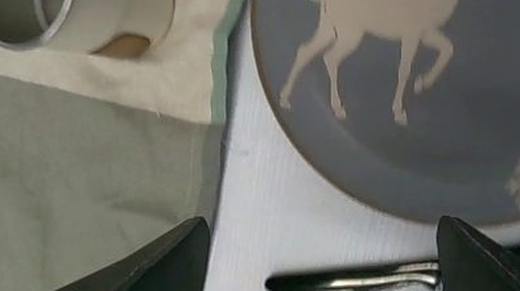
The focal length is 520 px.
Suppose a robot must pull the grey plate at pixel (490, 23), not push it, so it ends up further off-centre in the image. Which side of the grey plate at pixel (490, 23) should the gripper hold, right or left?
right
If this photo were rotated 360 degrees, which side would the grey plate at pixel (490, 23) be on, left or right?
right
